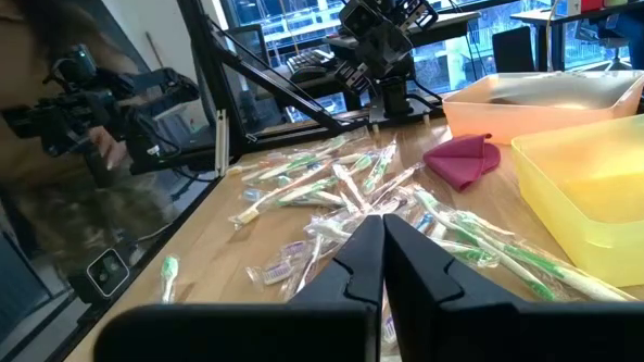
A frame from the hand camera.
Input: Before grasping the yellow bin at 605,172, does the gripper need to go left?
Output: no
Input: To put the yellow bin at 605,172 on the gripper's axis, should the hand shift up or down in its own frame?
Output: down
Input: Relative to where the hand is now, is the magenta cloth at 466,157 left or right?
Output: right
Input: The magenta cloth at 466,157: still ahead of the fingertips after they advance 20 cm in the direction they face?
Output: yes
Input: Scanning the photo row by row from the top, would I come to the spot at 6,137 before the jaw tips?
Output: yes
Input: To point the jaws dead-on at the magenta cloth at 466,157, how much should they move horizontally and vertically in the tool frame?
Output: 15.3 cm right, then 11.2 cm down
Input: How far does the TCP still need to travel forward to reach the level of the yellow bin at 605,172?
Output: 28.4 cm
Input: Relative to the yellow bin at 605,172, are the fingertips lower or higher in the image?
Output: lower
